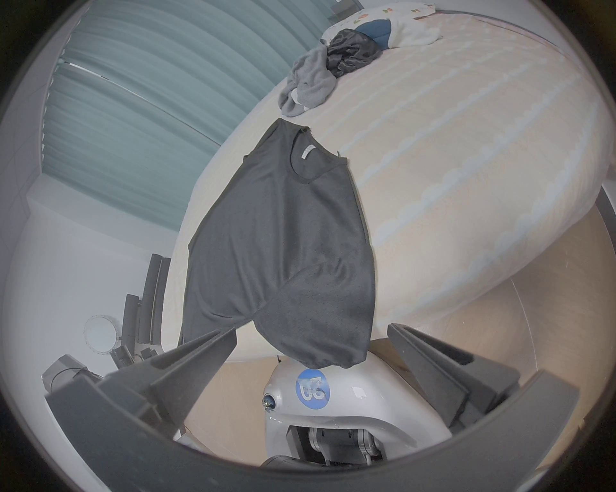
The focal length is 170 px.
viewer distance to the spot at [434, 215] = 12.8cm.
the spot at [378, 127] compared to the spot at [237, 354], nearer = The spot at [378, 127].
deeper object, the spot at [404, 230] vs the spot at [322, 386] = The spot at [322, 386].
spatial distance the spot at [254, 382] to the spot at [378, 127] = 112.7cm.
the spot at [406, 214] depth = 14.6cm.
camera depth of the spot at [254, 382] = 72.4cm.
